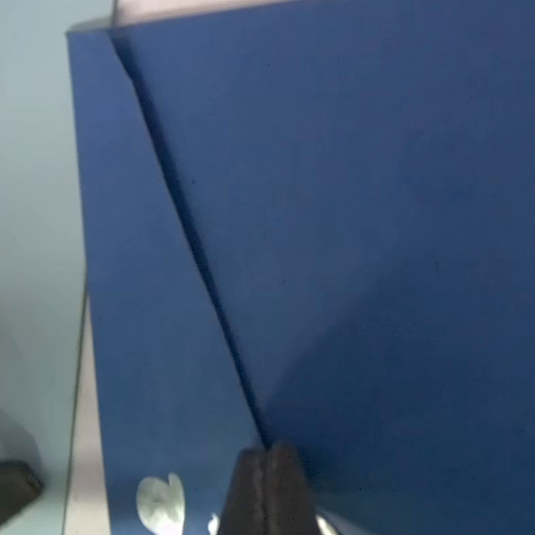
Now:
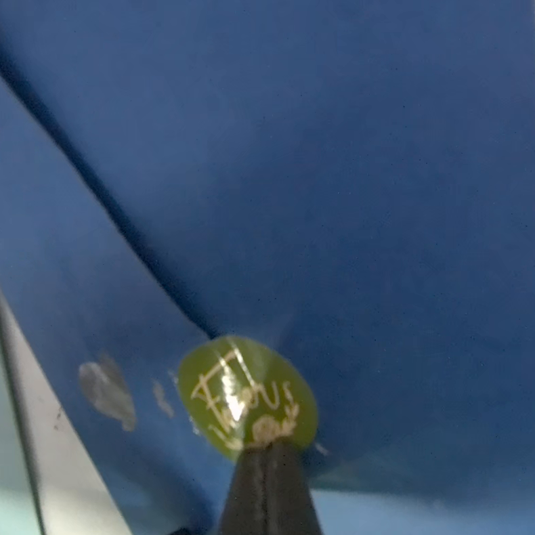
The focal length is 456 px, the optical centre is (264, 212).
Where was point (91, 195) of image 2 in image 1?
[209, 284]
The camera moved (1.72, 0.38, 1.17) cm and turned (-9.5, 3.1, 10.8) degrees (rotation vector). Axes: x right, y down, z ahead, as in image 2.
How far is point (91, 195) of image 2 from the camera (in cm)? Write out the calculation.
Match in image 1: (209, 284)
Lens distortion: small
With the camera's turn undone = (209, 284) rotated by (9.5, -3.1, -10.8) degrees = (192, 220)
Shift in x = 192 - 91 = 101 px
Pixels from centre = 192 - 264 = -72 px
Depth = (focal length · move right - pixels from centre · move ahead) / shift = (456 · 1.72 - (-72) · 1.17) / 101 = (784.32 - (-84.24)) / 101 = 868.56 / 101 = 8.6 cm
